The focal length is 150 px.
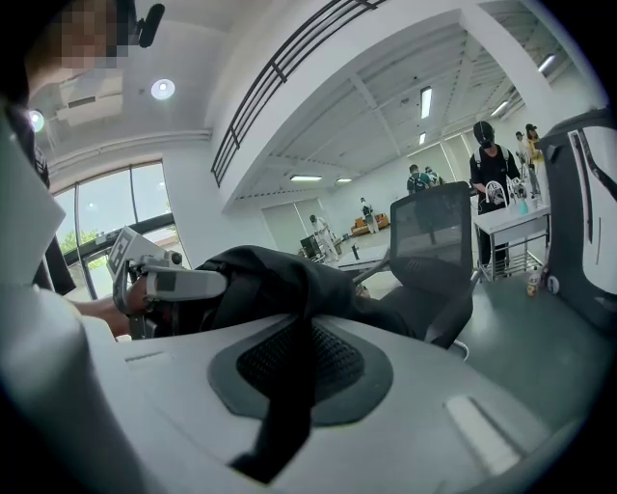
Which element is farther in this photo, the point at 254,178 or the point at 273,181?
the point at 273,181

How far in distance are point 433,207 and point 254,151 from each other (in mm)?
2527

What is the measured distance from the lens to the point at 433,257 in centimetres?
58.4

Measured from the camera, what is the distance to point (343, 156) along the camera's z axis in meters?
3.929

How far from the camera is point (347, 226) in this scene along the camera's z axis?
22.191 ft

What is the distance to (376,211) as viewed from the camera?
598.1cm

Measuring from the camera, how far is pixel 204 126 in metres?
3.128

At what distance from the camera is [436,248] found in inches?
22.41

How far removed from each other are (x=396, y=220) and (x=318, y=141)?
9.244 feet

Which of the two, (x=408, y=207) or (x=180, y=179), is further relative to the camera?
(x=180, y=179)

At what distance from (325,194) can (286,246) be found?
355.3cm

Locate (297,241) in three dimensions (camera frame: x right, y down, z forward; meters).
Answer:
(-0.325, -0.049, 5.558)

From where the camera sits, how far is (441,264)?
0.533 m

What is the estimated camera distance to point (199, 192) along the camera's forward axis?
3.447 meters

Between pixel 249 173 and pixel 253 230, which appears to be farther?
pixel 253 230

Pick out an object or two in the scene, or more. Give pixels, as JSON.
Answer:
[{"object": "bag", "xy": [259, 281]}]

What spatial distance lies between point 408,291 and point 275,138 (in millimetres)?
2397

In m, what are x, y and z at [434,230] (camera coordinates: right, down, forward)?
(0.634, -0.063, 0.582)
